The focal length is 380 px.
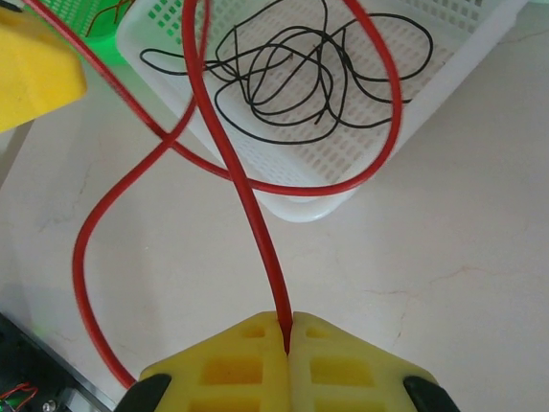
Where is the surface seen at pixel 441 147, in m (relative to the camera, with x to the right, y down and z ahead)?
(0.151, -0.053, 0.335)

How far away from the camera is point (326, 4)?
42.7cm

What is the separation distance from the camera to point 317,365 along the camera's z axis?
0.072 m

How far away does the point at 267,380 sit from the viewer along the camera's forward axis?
64mm

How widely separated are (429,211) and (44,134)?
23.82 inches

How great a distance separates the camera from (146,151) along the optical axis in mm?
501

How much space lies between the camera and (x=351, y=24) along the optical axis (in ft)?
1.325

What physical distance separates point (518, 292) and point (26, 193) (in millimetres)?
663

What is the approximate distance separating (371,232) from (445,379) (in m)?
0.130

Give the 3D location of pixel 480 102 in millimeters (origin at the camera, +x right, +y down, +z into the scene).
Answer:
(185, -93, 330)

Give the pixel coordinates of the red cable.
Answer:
[255,222]

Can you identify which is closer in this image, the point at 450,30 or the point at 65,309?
the point at 450,30

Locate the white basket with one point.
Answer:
[475, 26]

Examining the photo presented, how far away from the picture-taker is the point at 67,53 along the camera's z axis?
0.415 ft

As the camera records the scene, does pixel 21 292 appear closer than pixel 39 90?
No

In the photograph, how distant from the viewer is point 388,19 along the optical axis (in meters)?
0.386

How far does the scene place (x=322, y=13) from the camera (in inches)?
16.77

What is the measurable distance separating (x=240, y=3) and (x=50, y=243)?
1.379 ft

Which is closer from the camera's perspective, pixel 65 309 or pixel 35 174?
pixel 65 309
